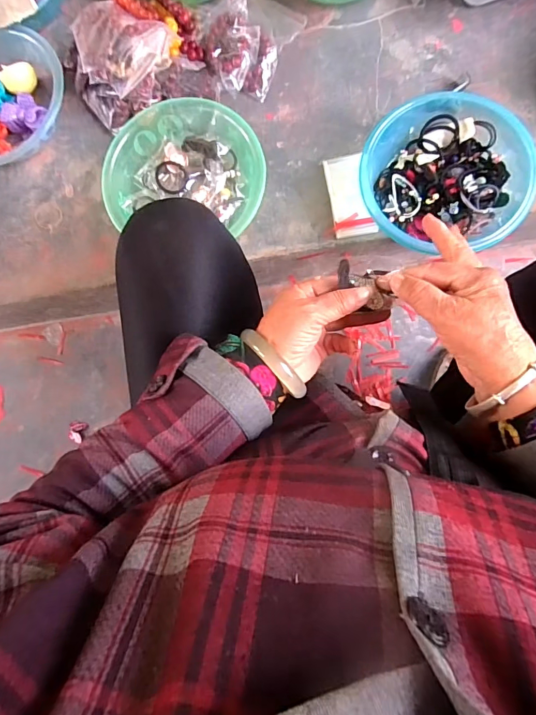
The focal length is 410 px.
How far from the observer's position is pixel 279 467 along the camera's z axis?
247mm

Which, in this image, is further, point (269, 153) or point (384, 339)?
point (384, 339)

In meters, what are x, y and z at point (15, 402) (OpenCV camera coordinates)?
(-0.530, 0.093, 0.861)

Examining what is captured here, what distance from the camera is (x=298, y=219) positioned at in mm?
638

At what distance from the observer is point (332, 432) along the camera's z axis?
0.319m

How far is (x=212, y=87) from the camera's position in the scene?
626 millimetres

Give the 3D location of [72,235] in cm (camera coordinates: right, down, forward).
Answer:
(-32.6, -20.3, 66.6)

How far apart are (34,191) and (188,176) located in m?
0.275

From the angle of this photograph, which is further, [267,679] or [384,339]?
[384,339]

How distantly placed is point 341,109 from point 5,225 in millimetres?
588

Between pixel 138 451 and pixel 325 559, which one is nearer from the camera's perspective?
pixel 325 559

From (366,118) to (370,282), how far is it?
0.424 metres

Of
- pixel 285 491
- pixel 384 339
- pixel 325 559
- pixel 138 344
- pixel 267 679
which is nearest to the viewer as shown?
pixel 267 679

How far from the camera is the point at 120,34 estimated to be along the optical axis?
562mm

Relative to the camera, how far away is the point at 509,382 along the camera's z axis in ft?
0.953

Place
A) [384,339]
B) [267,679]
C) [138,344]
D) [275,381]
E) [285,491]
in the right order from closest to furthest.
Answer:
[267,679]
[285,491]
[275,381]
[138,344]
[384,339]

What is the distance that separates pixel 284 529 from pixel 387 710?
8.3 centimetres

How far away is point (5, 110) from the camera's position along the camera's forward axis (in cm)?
62.9

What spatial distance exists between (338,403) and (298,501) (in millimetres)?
173

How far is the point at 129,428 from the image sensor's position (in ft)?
1.045

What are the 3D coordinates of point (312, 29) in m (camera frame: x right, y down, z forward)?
(0.072, -0.537, 0.644)

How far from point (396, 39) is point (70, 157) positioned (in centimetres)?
56.5

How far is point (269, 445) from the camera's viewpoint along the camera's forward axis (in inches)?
12.81
